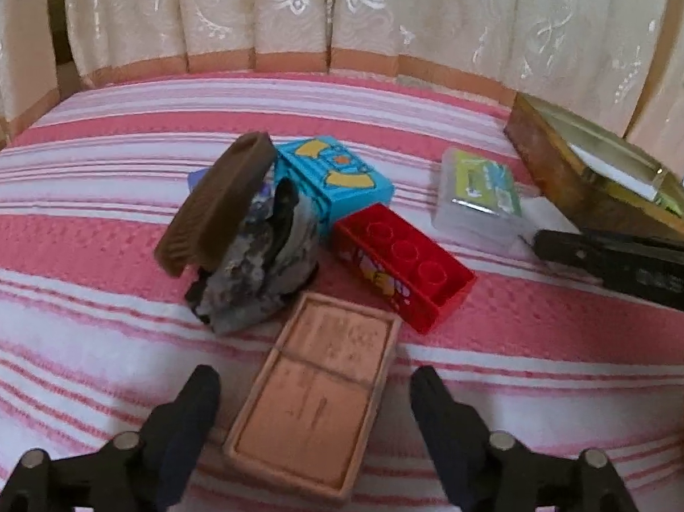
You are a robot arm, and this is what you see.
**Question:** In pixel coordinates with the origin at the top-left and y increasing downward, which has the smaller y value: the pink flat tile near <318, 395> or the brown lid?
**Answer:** The brown lid.

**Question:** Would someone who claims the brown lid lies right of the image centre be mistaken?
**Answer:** Yes.

